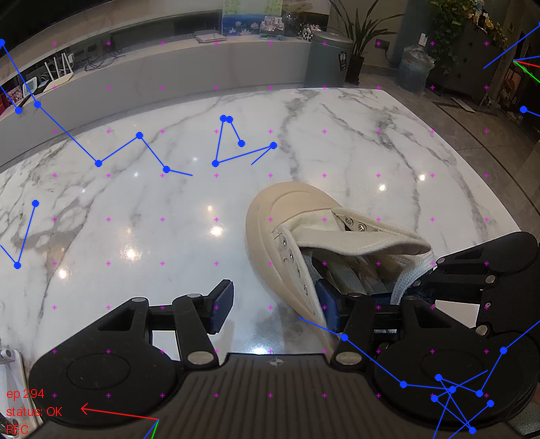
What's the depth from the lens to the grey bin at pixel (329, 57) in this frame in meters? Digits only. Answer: 1.168
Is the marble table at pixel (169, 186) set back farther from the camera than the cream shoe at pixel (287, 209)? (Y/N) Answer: Y
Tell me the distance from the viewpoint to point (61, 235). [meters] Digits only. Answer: 0.239
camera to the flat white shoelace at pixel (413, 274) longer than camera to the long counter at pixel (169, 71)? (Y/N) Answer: N
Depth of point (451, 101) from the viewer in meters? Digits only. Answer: 1.890
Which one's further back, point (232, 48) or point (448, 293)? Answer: point (232, 48)
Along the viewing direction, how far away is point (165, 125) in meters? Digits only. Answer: 0.385
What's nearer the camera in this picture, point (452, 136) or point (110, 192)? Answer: point (110, 192)
